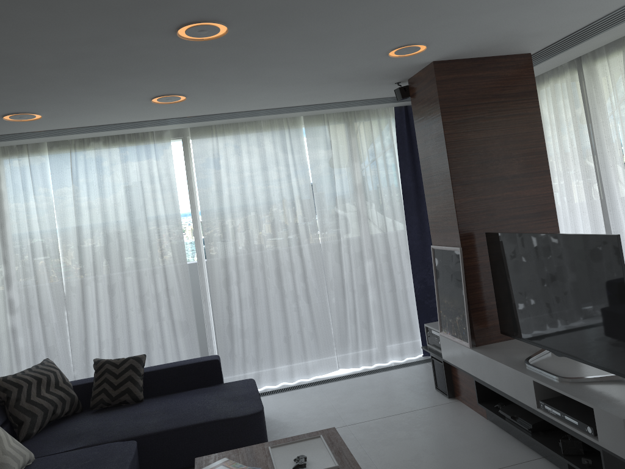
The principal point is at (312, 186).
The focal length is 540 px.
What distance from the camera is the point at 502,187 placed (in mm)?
3910

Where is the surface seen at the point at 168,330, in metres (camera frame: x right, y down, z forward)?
(-1.35, 1.35, 5.07)

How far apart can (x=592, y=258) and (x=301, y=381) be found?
128 inches

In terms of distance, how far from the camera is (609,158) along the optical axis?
4334 millimetres

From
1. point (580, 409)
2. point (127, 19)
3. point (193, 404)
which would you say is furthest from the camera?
point (193, 404)

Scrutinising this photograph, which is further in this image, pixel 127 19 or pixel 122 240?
pixel 122 240

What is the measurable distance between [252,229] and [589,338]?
318cm

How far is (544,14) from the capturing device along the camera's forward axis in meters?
3.16

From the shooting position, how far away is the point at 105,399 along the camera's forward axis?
410 cm

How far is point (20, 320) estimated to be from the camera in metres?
4.82

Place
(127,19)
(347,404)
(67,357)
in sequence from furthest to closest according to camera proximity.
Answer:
(67,357) → (347,404) → (127,19)

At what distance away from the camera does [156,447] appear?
3.55 m

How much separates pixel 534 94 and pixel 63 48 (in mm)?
3191

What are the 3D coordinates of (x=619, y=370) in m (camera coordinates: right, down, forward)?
(1.51, 0.90, 2.65)

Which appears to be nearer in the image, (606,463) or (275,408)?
(606,463)

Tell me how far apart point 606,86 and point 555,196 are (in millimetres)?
1189

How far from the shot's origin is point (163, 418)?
3747 mm

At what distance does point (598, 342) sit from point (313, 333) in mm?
2928

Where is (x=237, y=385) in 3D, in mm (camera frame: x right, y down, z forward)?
(-604, 1596, 4320)

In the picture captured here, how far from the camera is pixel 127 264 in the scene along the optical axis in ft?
16.5

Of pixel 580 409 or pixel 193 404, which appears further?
pixel 193 404

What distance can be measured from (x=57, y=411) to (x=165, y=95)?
2426 mm

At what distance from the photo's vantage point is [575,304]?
9.56ft
